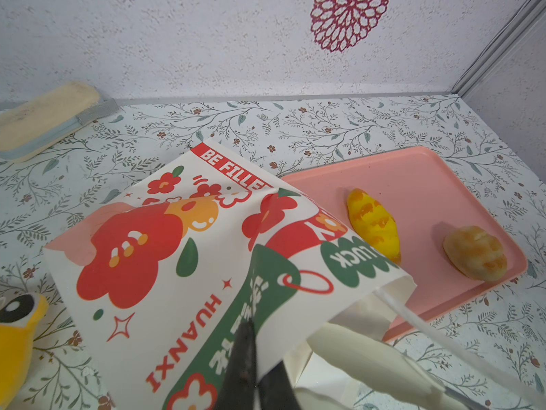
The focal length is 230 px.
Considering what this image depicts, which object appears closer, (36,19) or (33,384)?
(33,384)

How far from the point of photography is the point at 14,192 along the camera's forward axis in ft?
1.03

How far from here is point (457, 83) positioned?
2.402 feet

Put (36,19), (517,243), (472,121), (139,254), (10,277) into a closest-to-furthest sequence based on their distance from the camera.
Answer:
(139,254)
(10,277)
(36,19)
(517,243)
(472,121)

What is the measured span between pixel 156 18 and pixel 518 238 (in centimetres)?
75.6

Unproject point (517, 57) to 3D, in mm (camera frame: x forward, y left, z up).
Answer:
(637, -615, 349)

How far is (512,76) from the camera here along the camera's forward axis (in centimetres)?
65.1

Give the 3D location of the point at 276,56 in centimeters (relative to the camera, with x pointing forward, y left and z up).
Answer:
(50.6, -0.6, 30.6)

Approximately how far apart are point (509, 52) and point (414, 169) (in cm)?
45.0

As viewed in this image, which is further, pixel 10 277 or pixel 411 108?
pixel 411 108

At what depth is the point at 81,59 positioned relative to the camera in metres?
0.39

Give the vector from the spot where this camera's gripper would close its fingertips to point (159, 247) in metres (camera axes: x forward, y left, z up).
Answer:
(0.053, 0.067, 0.024)

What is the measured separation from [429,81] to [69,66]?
0.88 meters

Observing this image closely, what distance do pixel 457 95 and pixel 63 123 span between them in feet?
3.13

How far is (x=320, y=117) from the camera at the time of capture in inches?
21.24

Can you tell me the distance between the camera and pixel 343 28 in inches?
19.94

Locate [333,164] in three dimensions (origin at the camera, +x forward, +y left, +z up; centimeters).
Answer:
(45.1, -11.3, 7.3)

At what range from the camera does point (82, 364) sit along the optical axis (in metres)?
0.24

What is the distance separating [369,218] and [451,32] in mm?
544

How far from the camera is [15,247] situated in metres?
0.28

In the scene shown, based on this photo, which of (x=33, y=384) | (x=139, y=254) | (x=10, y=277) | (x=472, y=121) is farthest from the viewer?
(x=472, y=121)

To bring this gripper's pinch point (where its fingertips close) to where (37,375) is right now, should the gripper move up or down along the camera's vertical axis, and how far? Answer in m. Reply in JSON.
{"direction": "down", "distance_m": 0.122}

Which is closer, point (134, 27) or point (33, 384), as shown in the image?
point (33, 384)

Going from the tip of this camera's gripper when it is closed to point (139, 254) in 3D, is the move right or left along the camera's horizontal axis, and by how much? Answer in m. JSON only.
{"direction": "left", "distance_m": 0.081}

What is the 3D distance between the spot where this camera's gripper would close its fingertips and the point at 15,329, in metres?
0.27

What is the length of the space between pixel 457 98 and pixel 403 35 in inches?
10.64

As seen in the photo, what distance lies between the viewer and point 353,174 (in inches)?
18.25
